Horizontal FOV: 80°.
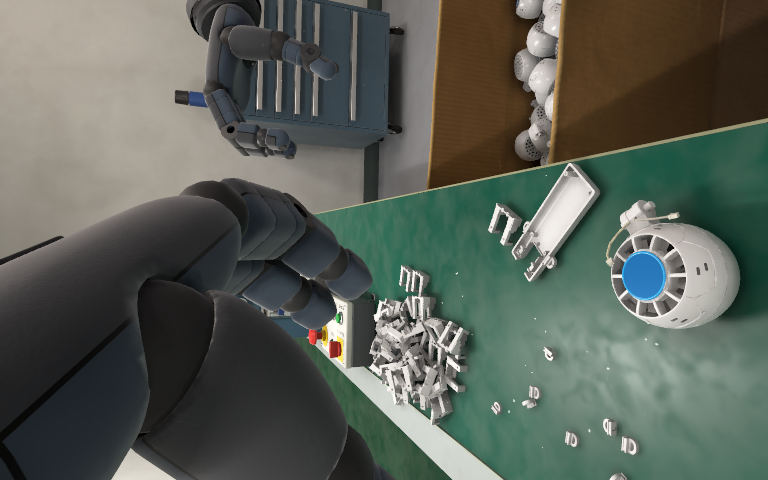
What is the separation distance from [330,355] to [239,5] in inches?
25.92

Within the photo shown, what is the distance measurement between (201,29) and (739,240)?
17.65 inches

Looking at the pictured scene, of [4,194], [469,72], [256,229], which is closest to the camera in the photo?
[256,229]

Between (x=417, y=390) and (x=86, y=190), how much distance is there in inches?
98.08

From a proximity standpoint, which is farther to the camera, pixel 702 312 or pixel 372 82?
pixel 372 82

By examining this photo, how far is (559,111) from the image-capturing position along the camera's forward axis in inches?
25.07

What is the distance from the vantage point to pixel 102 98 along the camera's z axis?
2480mm

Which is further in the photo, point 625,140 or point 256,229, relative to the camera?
point 625,140

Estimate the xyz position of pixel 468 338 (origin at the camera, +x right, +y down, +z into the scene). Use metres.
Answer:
(0.108, 0.126, 0.589)

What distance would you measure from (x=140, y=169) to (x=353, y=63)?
1.31m

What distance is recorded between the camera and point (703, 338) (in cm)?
31.3

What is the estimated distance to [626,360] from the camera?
36.9 centimetres

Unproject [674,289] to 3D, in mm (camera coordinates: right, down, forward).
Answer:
(181, 31, 287)

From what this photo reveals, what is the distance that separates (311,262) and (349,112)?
2435 millimetres

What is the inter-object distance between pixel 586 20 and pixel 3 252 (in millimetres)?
2799

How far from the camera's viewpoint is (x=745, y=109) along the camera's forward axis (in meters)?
0.77

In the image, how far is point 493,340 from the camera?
1.766 feet

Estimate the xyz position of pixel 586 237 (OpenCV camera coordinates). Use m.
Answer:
(0.180, -0.002, 0.410)

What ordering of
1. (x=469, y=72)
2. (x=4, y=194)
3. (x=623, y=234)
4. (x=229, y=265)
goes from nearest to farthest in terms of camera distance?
(x=229, y=265)
(x=623, y=234)
(x=469, y=72)
(x=4, y=194)

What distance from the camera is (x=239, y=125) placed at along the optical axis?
14.31 inches

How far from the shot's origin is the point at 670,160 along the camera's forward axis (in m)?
0.34

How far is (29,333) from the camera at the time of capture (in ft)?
0.17

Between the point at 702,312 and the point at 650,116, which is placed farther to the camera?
the point at 650,116
